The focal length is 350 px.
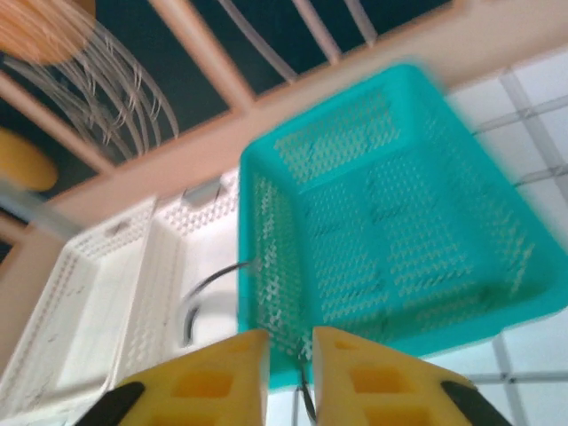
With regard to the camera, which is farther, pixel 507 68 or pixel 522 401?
pixel 507 68

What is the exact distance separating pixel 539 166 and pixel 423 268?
6.72 inches

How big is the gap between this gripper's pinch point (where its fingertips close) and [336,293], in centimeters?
33.2

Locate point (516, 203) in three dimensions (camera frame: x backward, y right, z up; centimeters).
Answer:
(-26.3, 17.6, 1.0)

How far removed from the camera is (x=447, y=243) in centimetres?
37.9

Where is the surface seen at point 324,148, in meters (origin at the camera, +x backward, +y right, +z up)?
(-0.509, 0.059, 0.099)

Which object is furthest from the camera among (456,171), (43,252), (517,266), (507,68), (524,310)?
(43,252)

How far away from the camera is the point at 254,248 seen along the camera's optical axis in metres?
0.40

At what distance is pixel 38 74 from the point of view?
1.861ft

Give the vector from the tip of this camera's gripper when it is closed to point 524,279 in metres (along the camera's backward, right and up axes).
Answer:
(-0.169, 0.180, -0.013)

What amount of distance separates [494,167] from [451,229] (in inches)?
4.39

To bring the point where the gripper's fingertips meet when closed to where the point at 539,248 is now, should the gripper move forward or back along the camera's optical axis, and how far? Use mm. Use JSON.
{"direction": "forward", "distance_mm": 145}

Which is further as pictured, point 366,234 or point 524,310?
point 366,234

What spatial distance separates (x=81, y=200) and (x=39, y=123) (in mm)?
217

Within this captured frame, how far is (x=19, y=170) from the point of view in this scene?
29.62 inches

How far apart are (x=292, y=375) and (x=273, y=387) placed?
0.02 m

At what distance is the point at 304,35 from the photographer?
1.597 feet

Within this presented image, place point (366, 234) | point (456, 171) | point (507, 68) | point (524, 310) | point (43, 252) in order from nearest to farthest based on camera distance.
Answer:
point (524, 310), point (456, 171), point (366, 234), point (507, 68), point (43, 252)

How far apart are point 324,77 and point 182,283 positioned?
1.292 feet

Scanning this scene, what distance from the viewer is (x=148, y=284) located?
20.14 inches

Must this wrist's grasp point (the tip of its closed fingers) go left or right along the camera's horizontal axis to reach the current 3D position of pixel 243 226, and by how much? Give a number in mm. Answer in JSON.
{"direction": "left", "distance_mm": 49}

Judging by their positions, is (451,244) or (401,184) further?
(401,184)

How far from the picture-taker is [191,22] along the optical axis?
19.11 inches

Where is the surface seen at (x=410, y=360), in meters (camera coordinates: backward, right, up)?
(-0.071, 0.026, -0.029)

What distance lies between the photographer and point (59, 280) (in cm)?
66.6

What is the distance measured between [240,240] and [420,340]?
0.724 ft

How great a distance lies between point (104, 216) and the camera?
85.9 centimetres
